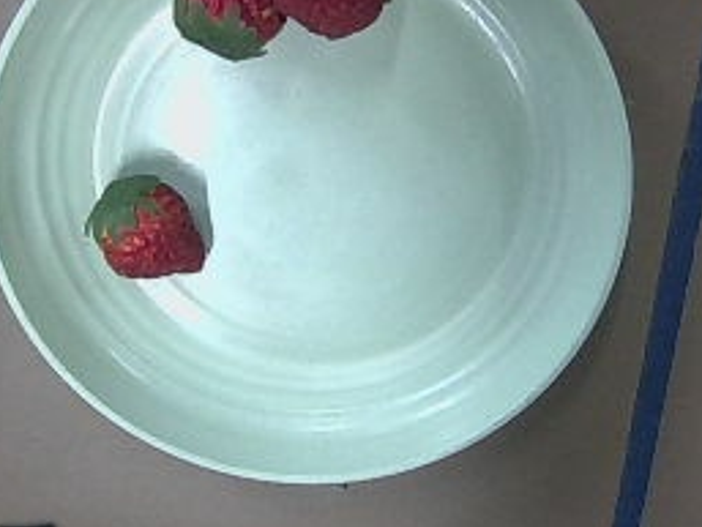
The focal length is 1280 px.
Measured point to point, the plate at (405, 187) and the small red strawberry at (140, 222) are 3.3 in apart.
